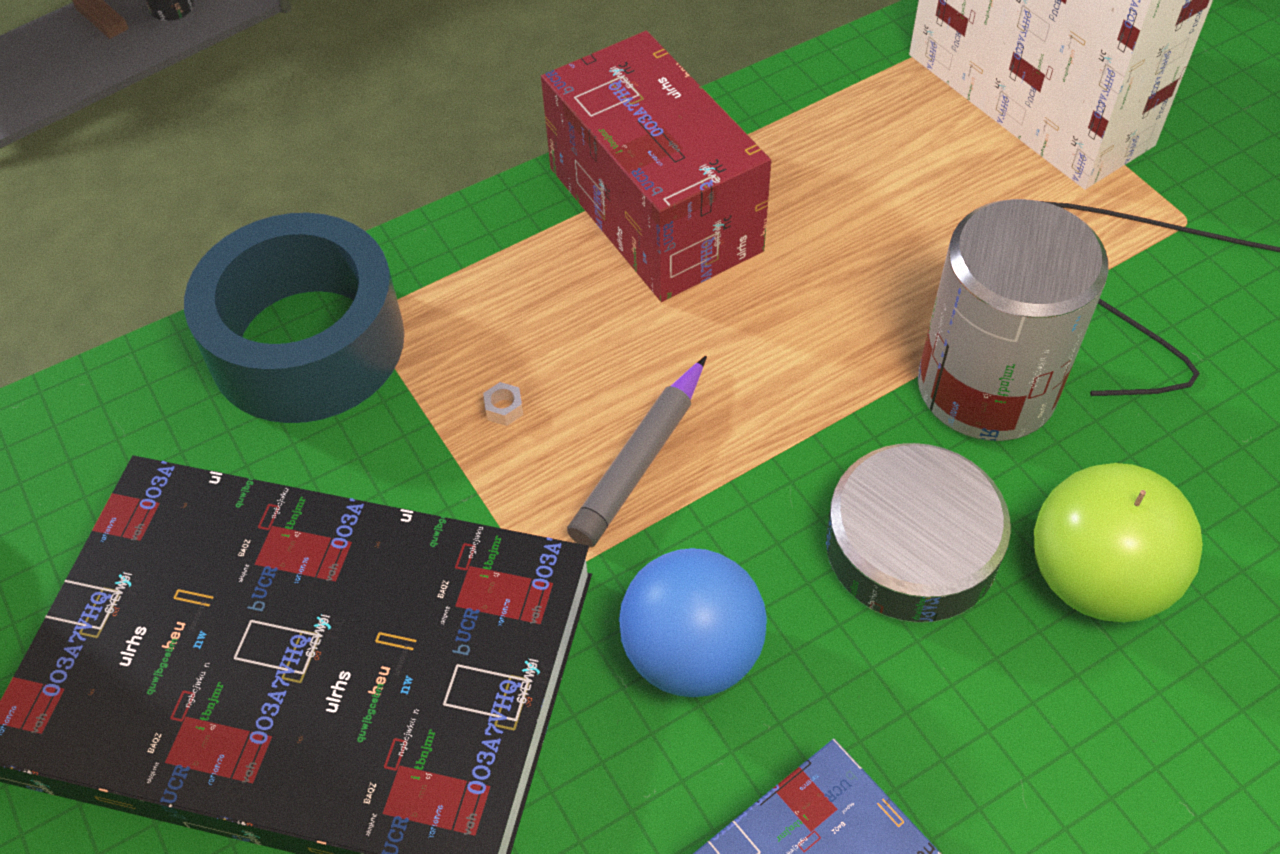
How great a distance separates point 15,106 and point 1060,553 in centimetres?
205.0

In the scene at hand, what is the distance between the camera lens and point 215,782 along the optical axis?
581 mm

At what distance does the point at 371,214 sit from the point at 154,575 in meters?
1.467

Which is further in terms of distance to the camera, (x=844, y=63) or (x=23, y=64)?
(x=23, y=64)

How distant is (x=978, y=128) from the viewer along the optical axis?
83.9 centimetres

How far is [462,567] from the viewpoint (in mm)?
638

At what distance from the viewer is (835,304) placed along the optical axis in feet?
2.497

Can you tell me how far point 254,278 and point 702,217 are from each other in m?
0.250

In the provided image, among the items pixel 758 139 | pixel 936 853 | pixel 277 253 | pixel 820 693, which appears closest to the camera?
pixel 936 853

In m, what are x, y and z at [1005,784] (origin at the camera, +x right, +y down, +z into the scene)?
(0.163, 0.159, 0.602)

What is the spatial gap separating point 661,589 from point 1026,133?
0.410m

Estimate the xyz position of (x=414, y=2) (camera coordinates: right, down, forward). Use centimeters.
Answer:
(-38.8, -73.0, 232.4)

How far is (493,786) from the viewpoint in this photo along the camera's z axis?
22.74 inches

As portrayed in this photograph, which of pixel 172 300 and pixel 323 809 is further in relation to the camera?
pixel 172 300

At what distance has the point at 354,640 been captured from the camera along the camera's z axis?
61.8 cm

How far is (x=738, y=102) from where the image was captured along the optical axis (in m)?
0.857

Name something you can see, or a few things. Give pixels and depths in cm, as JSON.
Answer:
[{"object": "marker", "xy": [634, 459], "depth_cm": 68.5}]

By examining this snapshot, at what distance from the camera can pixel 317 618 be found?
625 mm
